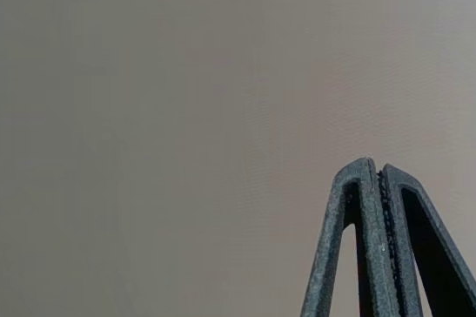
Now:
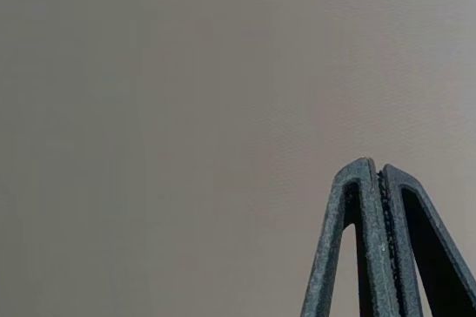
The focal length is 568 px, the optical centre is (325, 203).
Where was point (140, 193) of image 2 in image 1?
[139, 194]
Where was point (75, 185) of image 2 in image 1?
[73, 186]
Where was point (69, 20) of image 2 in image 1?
[67, 20]
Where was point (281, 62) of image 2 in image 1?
[279, 62]
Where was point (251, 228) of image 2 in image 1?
[250, 228]
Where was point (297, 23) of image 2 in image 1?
[295, 24]
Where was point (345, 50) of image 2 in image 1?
[344, 50]
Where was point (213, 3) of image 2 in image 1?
[211, 3]
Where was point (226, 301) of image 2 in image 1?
[225, 301]
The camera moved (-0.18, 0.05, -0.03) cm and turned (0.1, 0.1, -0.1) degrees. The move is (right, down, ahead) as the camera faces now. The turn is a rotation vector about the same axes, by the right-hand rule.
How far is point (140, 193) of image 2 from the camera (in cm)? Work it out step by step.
Same point in image 1: (139, 194)
Lens distortion: small
Without the rotation = (139, 194) rotated by (-0.1, -0.1, 0.1) degrees = (138, 195)
Shift in x = 138 - 140 = -2 px, too small to triangulate
Depth by eye: about 51.5 cm
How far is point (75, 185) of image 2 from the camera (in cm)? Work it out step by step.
Same point in image 1: (73, 186)
Lens distortion: small
Without the rotation = (73, 186) rotated by (-0.1, -0.1, 0.1) degrees = (72, 187)
Shift in x = 72 - 75 = -3 px, too small to triangulate
Depth by eye: about 50.6 cm
